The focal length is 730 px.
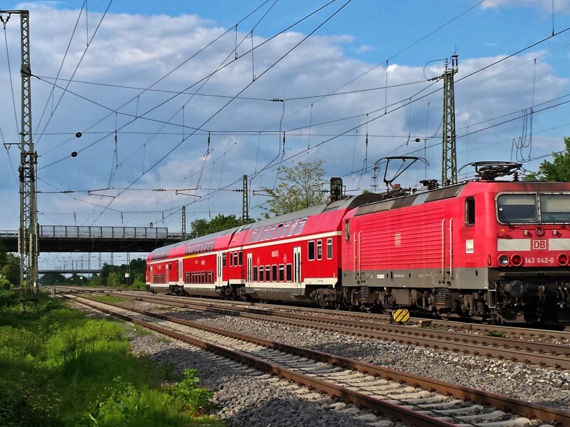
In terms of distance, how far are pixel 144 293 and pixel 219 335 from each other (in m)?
47.4

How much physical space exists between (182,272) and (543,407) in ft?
150

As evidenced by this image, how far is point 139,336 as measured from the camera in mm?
20389

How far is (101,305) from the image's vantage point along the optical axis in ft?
136

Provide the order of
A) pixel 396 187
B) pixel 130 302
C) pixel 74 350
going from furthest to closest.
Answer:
pixel 130 302 > pixel 396 187 > pixel 74 350

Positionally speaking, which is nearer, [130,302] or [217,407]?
[217,407]

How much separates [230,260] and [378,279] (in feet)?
62.0

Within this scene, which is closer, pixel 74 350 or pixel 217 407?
pixel 217 407

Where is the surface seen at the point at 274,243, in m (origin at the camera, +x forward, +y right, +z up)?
(33.58, -0.47, -1.36)

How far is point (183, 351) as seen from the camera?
53.8 ft

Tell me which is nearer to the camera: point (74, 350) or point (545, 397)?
point (545, 397)

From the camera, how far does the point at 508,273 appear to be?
55.9 feet

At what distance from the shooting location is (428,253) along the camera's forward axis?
786 inches

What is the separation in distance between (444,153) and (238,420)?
22.4 m

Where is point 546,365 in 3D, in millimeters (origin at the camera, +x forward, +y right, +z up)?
(11974, 4240, -2476)

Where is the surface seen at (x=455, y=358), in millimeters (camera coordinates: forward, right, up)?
(13358, 3095, -2629)

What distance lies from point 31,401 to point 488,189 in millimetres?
11994

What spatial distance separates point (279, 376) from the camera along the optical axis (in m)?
12.1

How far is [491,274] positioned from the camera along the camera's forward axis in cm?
1715

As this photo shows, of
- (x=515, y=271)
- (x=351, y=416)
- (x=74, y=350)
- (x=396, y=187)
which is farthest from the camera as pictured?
(x=396, y=187)

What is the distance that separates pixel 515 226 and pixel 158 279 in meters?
48.0

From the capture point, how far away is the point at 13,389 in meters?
9.57

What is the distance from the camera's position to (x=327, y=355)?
1342 cm
